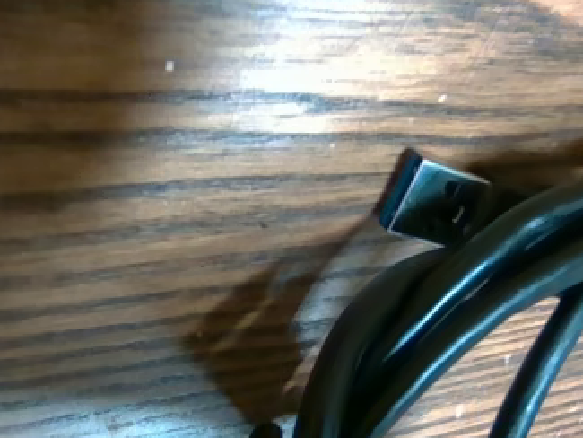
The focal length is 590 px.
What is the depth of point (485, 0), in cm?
7.7
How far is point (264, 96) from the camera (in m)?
0.07
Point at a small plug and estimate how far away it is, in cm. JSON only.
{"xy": [433, 201], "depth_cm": 8.9}
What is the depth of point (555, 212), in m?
0.08
